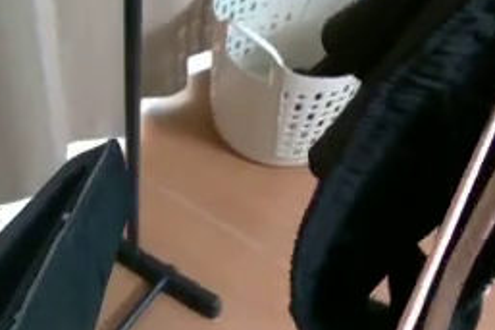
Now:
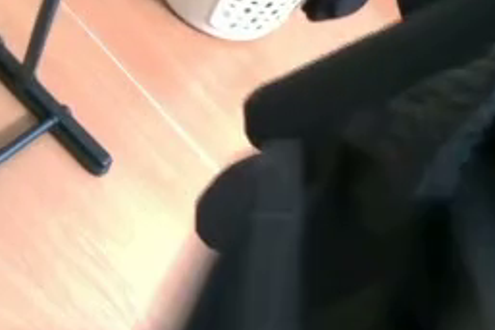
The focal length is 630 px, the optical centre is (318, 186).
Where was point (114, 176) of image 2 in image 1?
[227, 315]
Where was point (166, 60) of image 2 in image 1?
[247, 201]
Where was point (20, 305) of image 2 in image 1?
out of view
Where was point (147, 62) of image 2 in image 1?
[231, 207]
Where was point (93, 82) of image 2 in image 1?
[190, 238]
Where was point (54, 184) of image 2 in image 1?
out of view
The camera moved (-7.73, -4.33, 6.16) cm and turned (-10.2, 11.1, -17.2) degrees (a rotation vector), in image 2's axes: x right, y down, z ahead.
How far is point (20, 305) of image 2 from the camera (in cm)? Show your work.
Same point in image 1: out of view, so can't triangulate
Estimated depth: about 94.3 cm
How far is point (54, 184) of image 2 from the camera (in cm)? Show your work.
Same point in image 1: out of view, so can't triangulate
Estimated depth: about 103.4 cm
